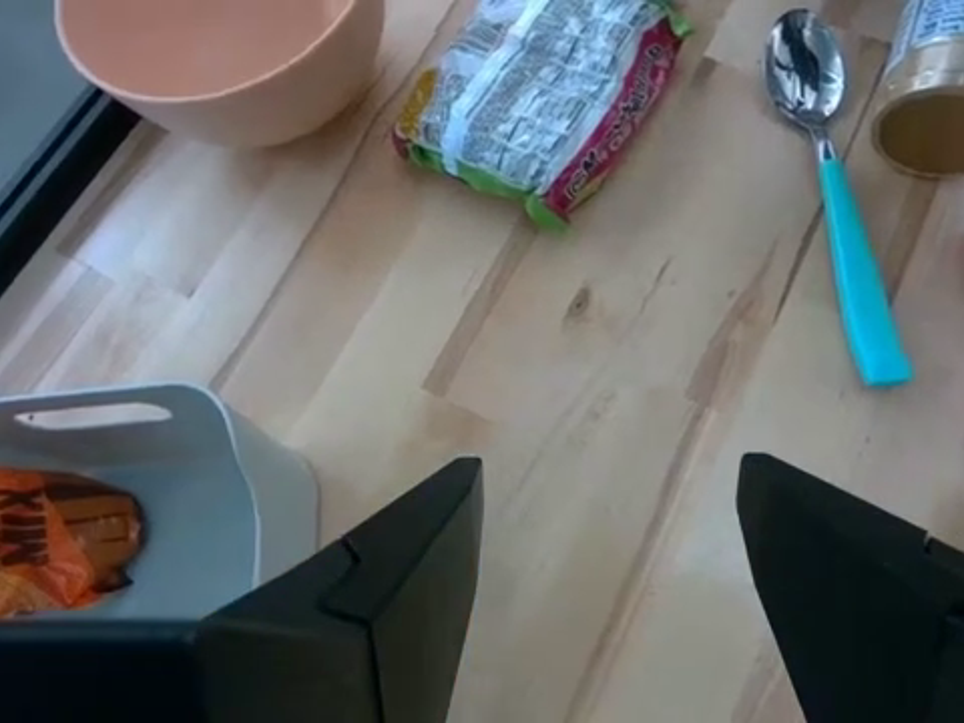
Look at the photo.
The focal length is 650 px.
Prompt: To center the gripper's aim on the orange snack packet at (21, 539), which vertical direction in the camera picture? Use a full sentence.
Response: Judging by the wrist camera, the tool tip reaches alignment with the orange snack packet at (21, 539) by moving down.

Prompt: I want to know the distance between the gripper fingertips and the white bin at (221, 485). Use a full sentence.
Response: The white bin at (221, 485) is located 242 mm from the end effector's fingertips.

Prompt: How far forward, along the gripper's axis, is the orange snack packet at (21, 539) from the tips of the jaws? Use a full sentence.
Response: In the gripper's forward direction, the gap from the tips to the orange snack packet at (21, 539) measures 106 mm.

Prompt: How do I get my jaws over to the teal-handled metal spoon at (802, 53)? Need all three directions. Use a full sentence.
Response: Along the gripper's own axes, the teal-handled metal spoon at (802, 53) is offset from the fingertips by 111 mm to the right, 92 mm up and 252 mm forward.

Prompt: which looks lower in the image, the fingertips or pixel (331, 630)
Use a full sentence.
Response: In the image, pixel (331, 630) appears lower than the fingertips.

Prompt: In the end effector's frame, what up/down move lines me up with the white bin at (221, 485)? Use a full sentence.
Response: The up/down offset of the white bin at (221, 485) from the tool axis, in the gripper's own frame, is 93 mm down.

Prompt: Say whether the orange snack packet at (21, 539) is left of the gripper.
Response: Yes

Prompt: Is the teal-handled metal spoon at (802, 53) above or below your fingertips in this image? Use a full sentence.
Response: The teal-handled metal spoon at (802, 53) appears above the fingertips in the image.

